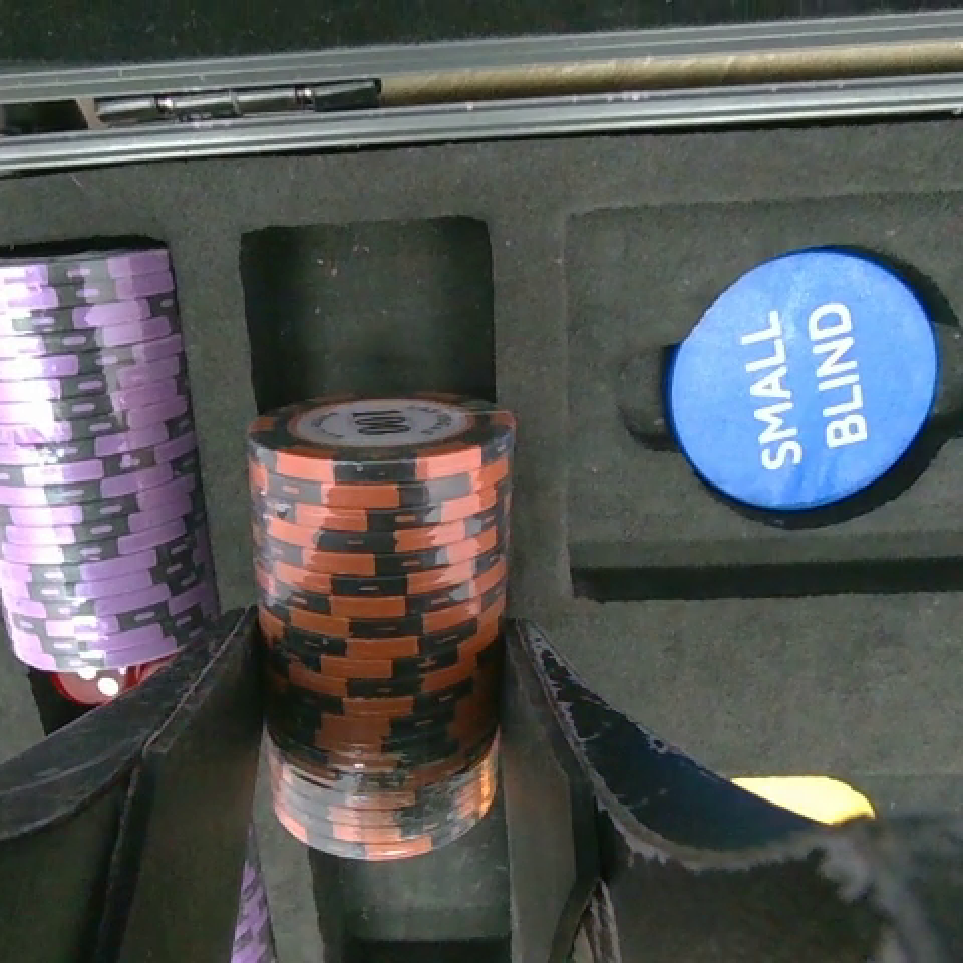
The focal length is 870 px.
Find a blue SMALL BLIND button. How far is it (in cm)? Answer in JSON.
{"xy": [803, 366], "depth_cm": 15.6}
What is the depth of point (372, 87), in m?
0.127
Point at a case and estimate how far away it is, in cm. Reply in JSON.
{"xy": [462, 189], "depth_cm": 13.3}
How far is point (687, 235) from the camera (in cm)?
14.5
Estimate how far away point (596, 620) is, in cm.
15.7
